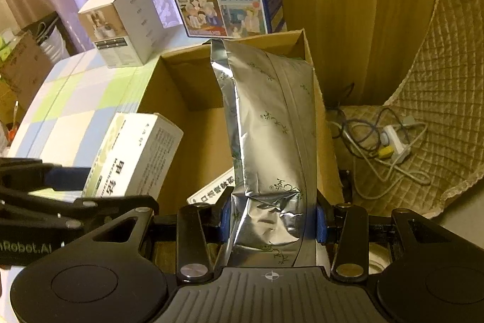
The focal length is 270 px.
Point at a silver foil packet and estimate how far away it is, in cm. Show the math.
Location: (267, 91)
Edge pixels: (231, 153), (315, 150)
Apparent span = sqrt((315 - 231)^2 + (153 - 150)^2) = 84 px
Physical span: about 3.7 cm
Distance from the camera = focal length * physical span / apparent span = 270 * 3.7 / 84 = 11.9 cm
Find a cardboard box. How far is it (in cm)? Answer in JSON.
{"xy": [119, 17], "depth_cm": 45.1}
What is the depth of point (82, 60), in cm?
63.1
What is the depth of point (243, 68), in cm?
11.8
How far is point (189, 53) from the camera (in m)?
0.346
